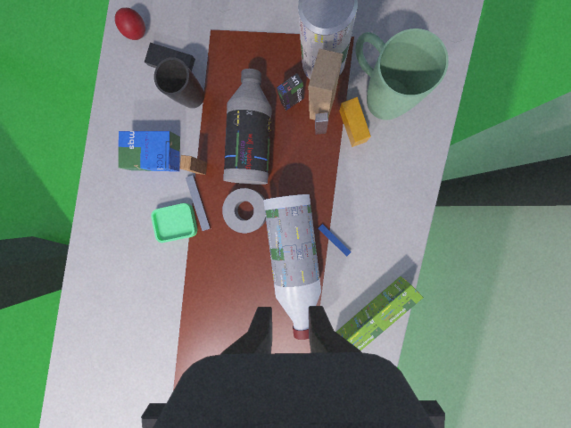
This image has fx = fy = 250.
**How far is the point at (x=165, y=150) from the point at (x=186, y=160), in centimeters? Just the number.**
6

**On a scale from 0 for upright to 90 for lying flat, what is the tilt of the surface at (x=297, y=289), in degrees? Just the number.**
85

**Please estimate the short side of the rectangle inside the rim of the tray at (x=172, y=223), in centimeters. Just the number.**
5

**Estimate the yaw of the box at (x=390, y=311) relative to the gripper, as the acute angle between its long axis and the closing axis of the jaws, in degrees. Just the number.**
42

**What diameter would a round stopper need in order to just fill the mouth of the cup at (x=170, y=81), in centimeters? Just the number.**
5

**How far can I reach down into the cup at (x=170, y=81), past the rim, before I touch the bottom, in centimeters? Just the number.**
6

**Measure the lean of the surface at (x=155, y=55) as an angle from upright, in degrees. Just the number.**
90

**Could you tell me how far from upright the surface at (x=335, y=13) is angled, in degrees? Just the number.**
90

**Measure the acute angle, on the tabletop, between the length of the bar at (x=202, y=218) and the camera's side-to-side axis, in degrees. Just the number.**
72

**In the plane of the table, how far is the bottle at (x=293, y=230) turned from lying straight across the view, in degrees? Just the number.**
83

